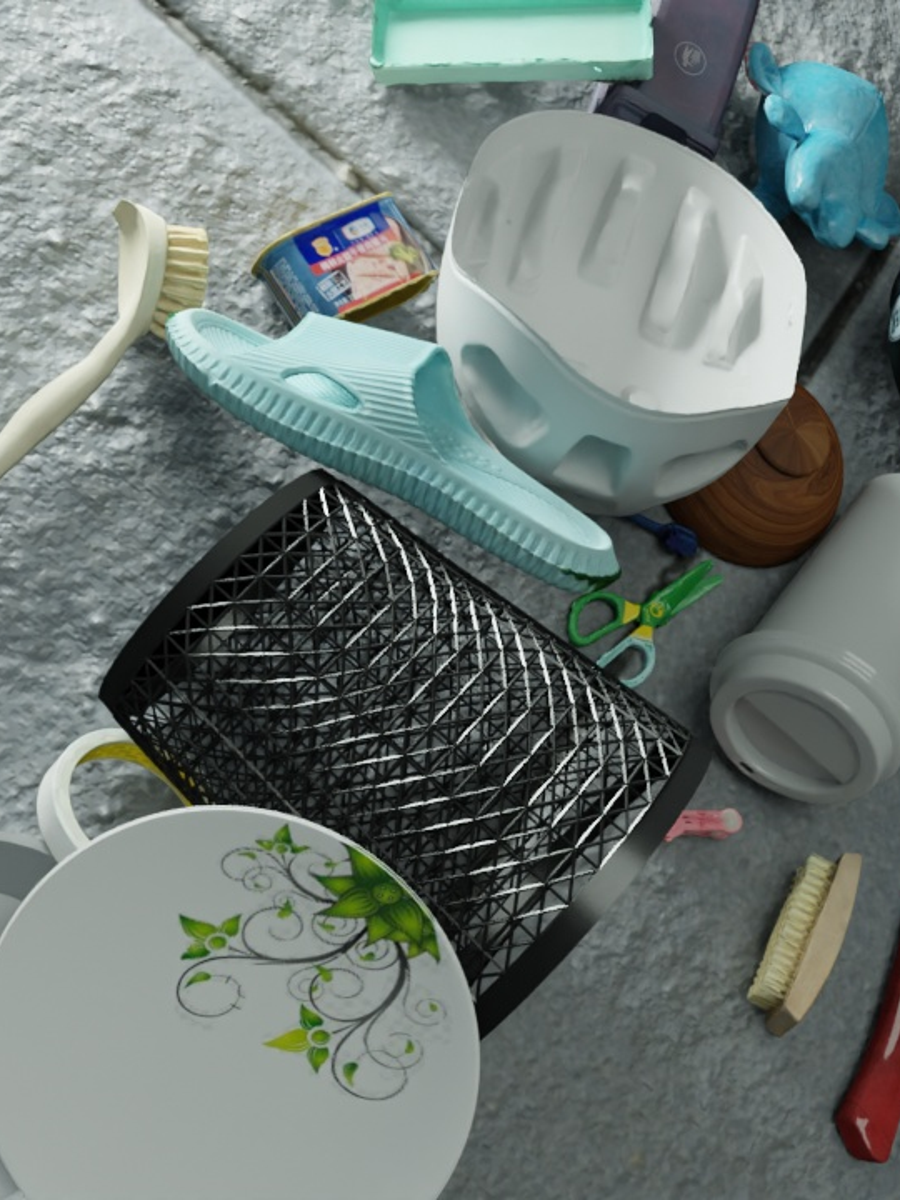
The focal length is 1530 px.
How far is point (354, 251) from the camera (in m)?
0.904
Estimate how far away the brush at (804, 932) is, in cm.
95.3
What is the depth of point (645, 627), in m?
0.983
